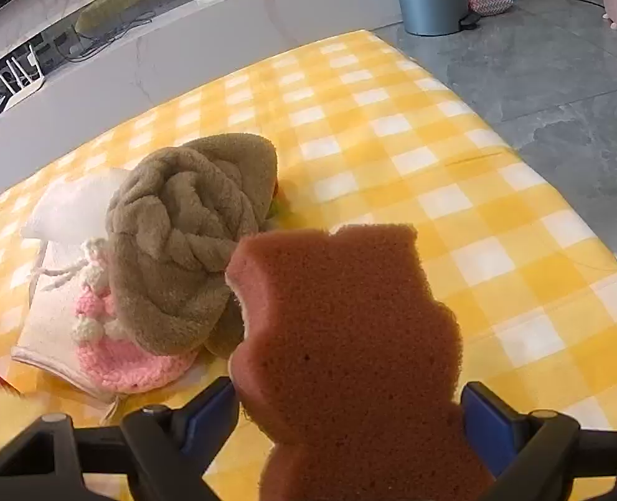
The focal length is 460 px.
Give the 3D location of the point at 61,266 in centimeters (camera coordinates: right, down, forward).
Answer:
(-17.4, 0.9, 29.5)

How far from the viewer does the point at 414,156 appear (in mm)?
339

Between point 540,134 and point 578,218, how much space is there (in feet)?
2.747

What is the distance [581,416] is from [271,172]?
21.8 cm

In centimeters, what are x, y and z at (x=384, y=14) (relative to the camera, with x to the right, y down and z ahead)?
(27.1, -90.7, 161.4)

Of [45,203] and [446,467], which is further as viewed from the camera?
[45,203]

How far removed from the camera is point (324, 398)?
11.4 cm

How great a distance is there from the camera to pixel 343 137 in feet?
1.253

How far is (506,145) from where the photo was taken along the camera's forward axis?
324mm

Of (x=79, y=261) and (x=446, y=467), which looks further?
(x=79, y=261)

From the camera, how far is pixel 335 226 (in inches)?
12.17

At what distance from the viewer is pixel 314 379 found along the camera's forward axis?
116mm

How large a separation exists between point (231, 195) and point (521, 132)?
94.6cm

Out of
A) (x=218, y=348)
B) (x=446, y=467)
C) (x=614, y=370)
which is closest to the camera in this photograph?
(x=446, y=467)

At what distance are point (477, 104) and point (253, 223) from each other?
1.042 m

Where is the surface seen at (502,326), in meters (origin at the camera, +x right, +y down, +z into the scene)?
(0.099, 0.038, 0.223)

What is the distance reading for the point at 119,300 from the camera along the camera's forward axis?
0.212m

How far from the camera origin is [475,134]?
13.27 inches

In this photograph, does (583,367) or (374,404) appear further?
(583,367)

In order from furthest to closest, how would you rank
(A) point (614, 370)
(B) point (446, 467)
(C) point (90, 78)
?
1. (C) point (90, 78)
2. (A) point (614, 370)
3. (B) point (446, 467)

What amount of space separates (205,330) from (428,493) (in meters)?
0.144

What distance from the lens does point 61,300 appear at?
281mm

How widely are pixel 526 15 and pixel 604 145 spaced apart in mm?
902
